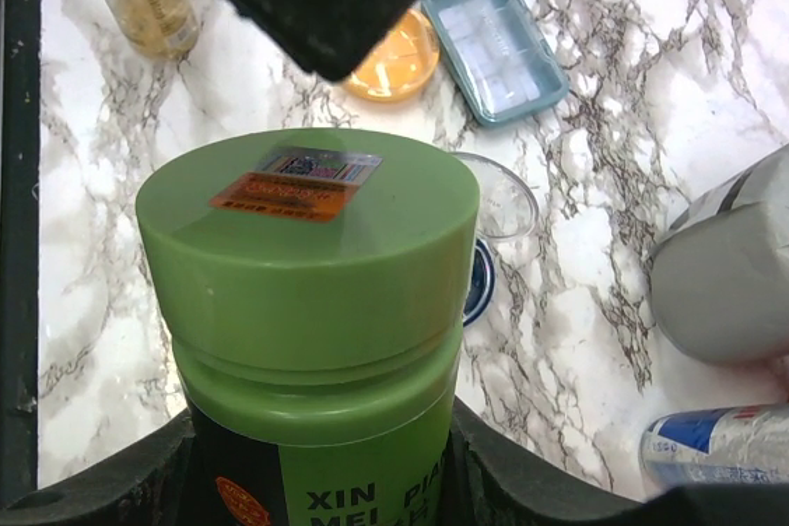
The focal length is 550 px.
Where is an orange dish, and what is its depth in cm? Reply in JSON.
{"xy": [396, 69], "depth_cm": 37.5}
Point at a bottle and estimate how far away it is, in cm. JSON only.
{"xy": [311, 308], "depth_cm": 6.3}
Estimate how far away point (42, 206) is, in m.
0.359
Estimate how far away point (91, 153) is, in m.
0.368
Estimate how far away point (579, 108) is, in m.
0.387
